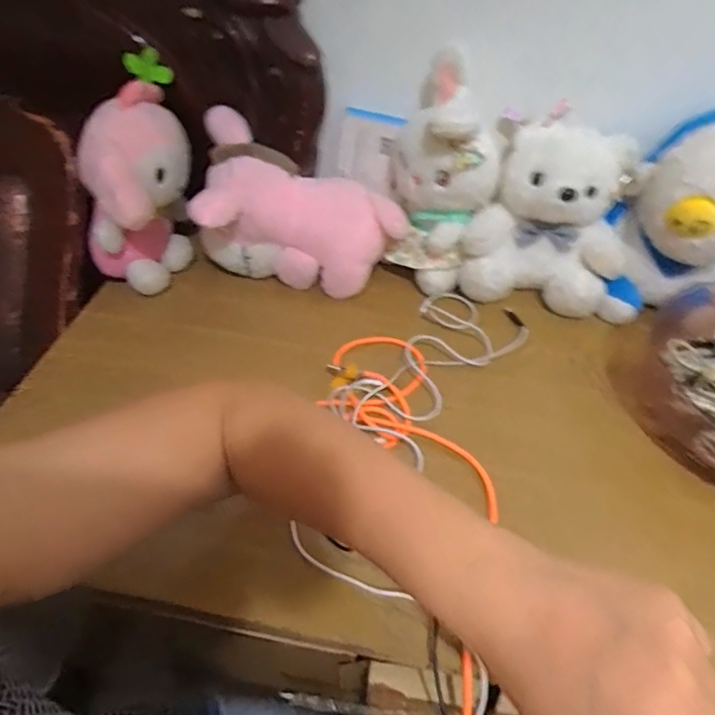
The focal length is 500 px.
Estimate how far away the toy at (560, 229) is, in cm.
58.1
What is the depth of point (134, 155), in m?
0.53
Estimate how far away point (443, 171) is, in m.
0.54
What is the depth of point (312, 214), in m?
0.54
